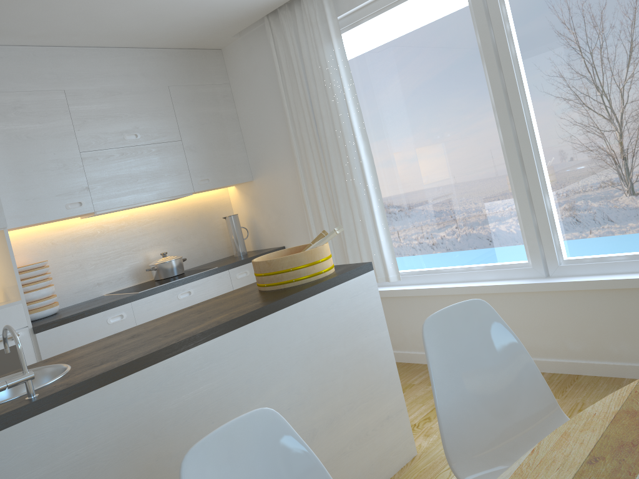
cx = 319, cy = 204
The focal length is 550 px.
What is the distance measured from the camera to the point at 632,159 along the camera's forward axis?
279cm

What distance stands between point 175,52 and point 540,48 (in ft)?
9.03

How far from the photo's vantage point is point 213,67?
4628 mm

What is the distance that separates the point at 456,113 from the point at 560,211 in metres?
0.85

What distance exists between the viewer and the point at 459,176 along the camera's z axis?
3475mm

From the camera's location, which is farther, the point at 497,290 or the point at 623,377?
the point at 497,290

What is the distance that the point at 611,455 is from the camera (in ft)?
3.40

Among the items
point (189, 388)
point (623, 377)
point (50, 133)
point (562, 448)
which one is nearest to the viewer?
point (562, 448)

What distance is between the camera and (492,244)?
11.2 feet

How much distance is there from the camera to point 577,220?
303 centimetres

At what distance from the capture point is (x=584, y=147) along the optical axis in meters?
2.93

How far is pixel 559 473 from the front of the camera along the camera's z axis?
1.02m

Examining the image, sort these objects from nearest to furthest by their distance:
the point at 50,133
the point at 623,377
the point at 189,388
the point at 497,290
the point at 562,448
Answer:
the point at 562,448
the point at 189,388
the point at 623,377
the point at 497,290
the point at 50,133

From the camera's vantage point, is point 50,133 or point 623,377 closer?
point 623,377

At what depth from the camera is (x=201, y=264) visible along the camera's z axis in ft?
15.5

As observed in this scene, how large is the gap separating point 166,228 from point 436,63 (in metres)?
2.51

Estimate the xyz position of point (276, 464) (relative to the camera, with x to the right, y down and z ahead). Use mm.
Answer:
(-94, 572, 1213)

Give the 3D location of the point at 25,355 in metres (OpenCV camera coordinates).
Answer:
(-1.69, 0.87, 3.18)

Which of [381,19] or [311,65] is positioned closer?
[381,19]

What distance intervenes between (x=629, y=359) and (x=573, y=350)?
29 cm

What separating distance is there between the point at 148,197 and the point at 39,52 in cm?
120

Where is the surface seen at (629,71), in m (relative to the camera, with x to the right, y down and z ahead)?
(1.53, -0.66, 2.72)

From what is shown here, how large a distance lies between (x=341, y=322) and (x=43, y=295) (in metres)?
2.19
